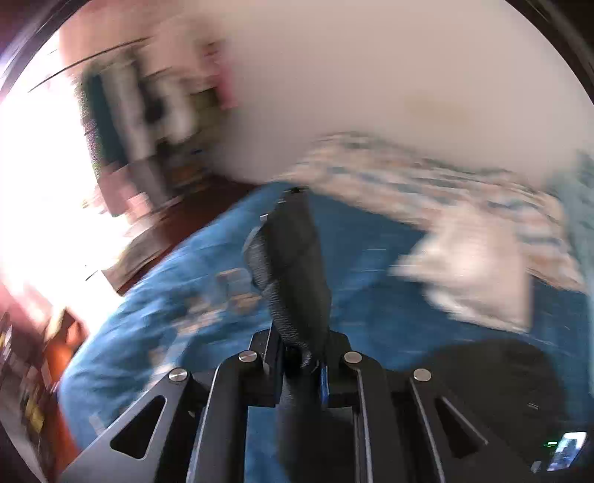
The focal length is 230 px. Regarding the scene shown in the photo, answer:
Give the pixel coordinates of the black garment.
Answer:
(293,267)

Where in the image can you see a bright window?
(37, 167)

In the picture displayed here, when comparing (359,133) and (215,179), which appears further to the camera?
(215,179)

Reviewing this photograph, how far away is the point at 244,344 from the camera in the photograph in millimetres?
342

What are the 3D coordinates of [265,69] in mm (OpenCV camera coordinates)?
(-171, -946, 933)

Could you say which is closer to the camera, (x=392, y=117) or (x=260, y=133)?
(x=392, y=117)

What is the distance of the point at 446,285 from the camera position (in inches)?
13.05

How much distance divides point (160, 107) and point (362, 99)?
3.170 feet

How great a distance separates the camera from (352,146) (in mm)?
890

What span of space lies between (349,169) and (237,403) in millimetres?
776

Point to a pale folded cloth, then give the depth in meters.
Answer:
[475,271], 0.317 meters

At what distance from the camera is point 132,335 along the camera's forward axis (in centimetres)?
33.3

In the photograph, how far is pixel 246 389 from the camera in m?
0.066

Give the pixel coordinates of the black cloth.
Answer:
(494, 368)

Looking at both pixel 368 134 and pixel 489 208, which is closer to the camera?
pixel 489 208

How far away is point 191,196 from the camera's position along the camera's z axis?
5.515 feet

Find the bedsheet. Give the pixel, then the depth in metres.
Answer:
(186,267), 0.453 metres

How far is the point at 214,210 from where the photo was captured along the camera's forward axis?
151.0cm

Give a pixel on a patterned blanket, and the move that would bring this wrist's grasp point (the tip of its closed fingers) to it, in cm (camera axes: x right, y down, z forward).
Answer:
(427, 178), offset (44.2, -27.8, 54.4)

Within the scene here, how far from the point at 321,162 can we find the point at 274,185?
0.224m

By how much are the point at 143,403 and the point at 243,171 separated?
65.01 inches

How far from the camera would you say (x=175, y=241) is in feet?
4.325

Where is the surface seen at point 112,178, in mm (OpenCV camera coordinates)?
(-1131, -434, 1017)
